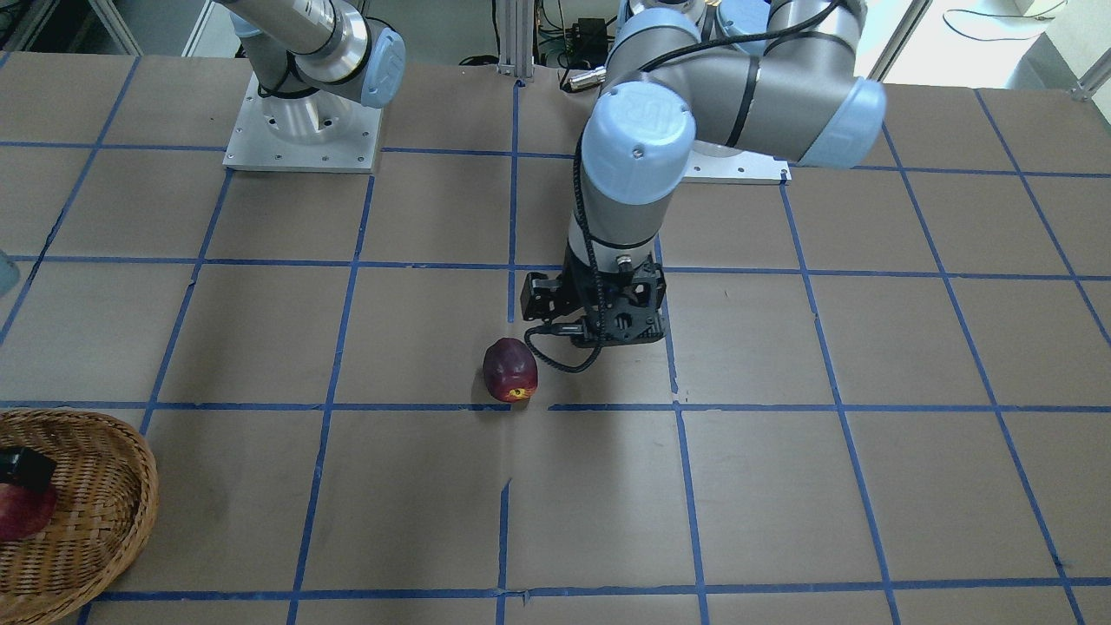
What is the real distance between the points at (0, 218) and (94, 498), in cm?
55.3
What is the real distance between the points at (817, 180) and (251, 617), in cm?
109.4
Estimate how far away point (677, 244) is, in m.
1.010
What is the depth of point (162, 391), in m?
0.838
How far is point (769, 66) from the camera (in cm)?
47.3
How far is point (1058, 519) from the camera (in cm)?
80.8
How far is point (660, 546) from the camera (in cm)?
76.9
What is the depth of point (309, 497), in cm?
77.7
